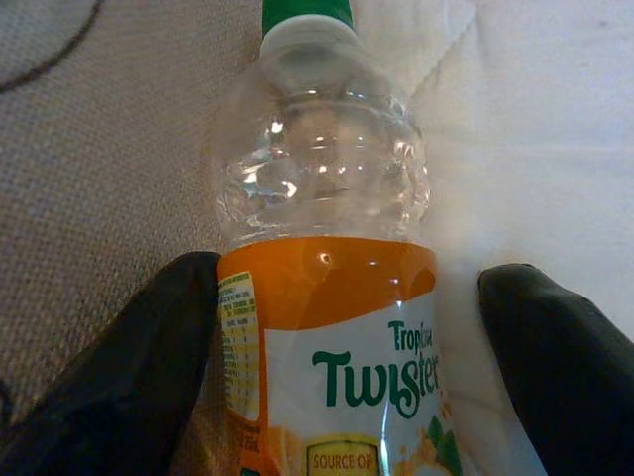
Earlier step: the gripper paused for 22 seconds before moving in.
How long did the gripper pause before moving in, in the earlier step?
It paused for 22 seconds.

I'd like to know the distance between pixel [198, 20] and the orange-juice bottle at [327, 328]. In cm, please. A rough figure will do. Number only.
9

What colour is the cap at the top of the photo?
Green

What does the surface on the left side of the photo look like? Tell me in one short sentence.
It looks like a coarse, woven greyish-brown fabric.

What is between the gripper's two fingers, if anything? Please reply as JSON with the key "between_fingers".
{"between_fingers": "Tropicana Twister bottle"}

